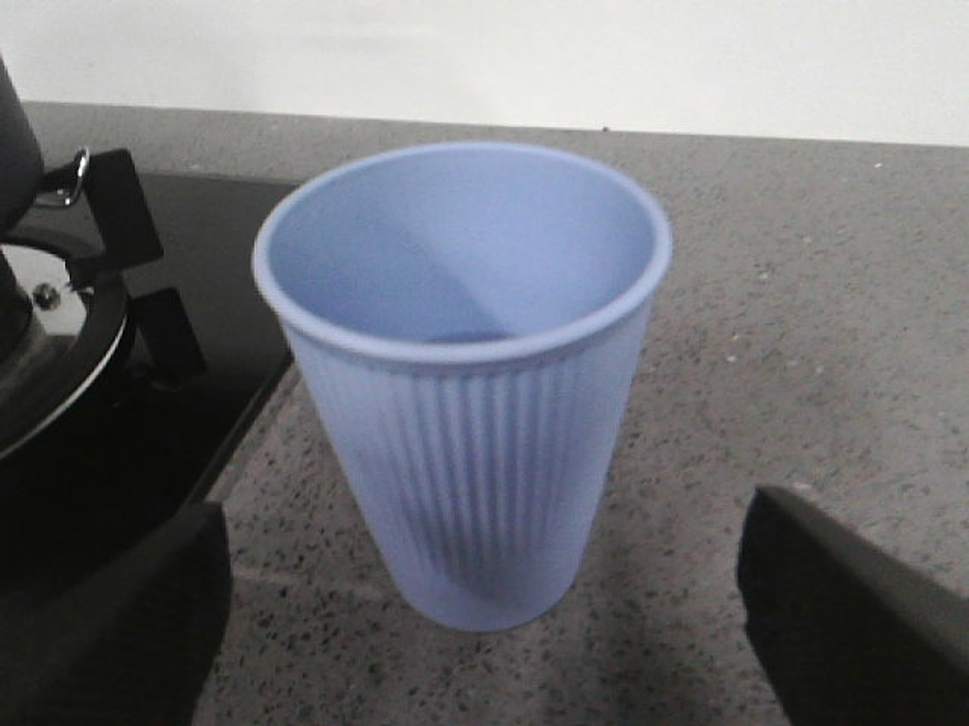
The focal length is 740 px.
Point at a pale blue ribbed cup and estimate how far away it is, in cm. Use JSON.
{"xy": [459, 288], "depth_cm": 19.8}
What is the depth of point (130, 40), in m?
0.47
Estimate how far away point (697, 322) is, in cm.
30.4
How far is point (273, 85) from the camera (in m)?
0.47
